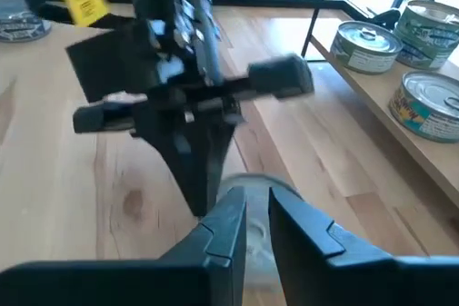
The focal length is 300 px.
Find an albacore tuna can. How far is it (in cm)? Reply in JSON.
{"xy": [434, 24], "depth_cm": 37.2}
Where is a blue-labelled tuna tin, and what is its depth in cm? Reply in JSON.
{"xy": [12, 24], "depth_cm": 38.6}
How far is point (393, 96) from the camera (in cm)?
33.1
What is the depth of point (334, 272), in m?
0.054
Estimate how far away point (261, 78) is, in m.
0.187
